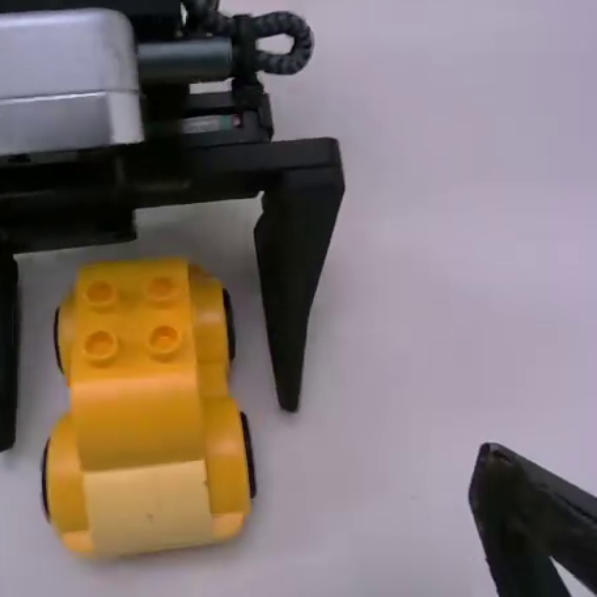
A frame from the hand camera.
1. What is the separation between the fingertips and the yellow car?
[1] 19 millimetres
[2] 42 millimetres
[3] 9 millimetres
2
